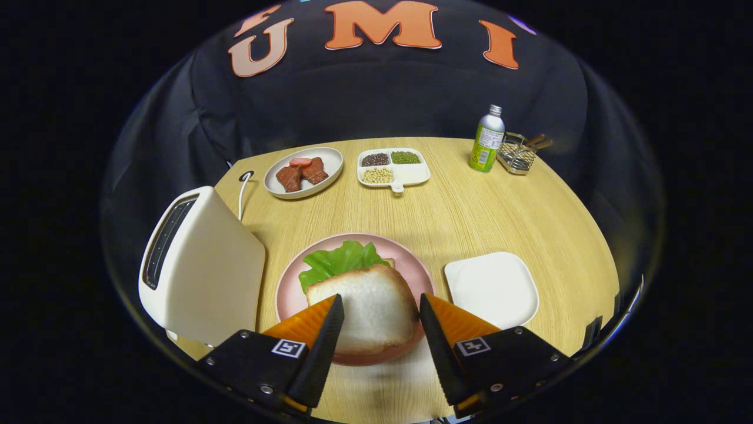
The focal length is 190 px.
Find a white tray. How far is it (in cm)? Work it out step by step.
Pixel: (412, 174)
Endpoints: (356, 170), (429, 170)
Size in pixels = 429 − 356 = 73 px
Actual size ≈ 17.0 cm
Distance = focal length × actual size / size in pixels = 190 × 17.0 / 73 = 44.2 cm
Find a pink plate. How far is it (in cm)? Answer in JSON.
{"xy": [291, 304], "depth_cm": 21.0}
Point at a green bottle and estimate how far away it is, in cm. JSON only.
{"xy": [490, 133], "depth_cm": 34.9}
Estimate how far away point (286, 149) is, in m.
0.582
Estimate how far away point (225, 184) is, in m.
0.465
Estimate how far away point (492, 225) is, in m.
0.323
